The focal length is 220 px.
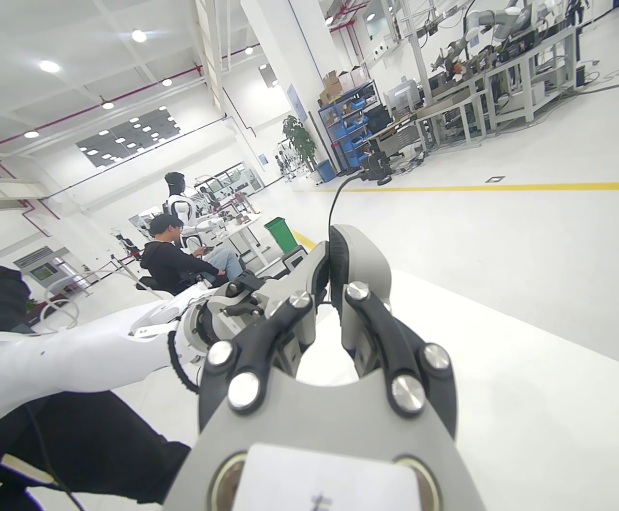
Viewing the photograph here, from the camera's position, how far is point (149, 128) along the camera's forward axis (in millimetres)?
5185

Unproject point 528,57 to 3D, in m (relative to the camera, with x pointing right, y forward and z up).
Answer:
(2.339, 2.515, 2.116)

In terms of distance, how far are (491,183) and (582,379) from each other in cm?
231.7

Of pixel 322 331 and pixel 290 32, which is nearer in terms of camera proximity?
pixel 322 331

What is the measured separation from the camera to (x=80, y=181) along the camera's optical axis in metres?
4.74

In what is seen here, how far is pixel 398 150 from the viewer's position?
388.8cm

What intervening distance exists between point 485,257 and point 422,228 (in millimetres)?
652

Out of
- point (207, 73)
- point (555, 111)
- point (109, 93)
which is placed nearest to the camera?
point (555, 111)

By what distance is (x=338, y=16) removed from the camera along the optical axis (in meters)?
5.39

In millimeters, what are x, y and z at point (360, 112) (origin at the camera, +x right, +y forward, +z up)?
(659, 4373, 2562)

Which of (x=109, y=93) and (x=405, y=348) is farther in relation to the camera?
(x=109, y=93)

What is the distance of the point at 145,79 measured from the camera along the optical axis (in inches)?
189.67

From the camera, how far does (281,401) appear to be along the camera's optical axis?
0.06 meters

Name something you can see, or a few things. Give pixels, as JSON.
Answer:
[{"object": "zip tie", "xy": [331, 218]}]

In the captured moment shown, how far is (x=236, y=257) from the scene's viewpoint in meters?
2.36

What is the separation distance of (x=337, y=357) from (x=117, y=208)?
6794 millimetres

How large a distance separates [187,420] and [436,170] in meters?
3.60

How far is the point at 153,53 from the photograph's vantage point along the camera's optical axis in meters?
4.40
